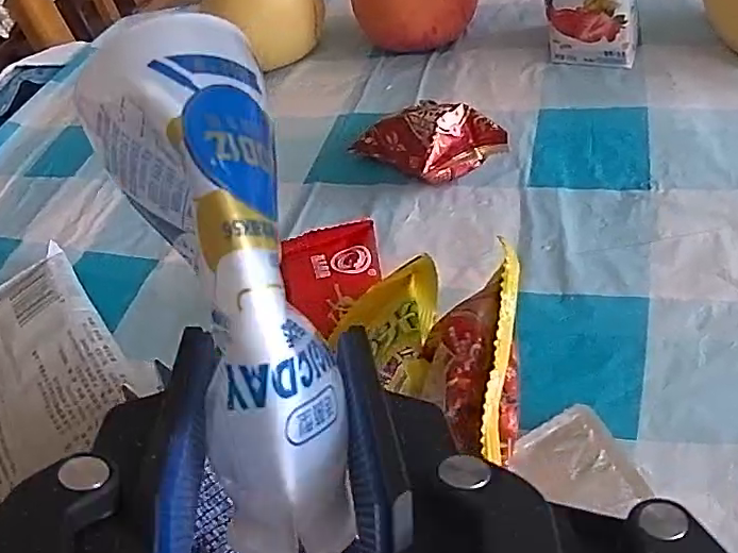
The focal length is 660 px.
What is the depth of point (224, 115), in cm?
9.2
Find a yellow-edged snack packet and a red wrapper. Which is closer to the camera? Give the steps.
Yellow-edged snack packet: pixel (470, 346), depth: about 16.8 cm
Red wrapper: pixel (429, 139), depth: about 28.2 cm
Comparison: 16.8 < 28.2
Closer to the camera: yellow-edged snack packet
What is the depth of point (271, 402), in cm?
8.0
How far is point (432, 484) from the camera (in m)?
0.070
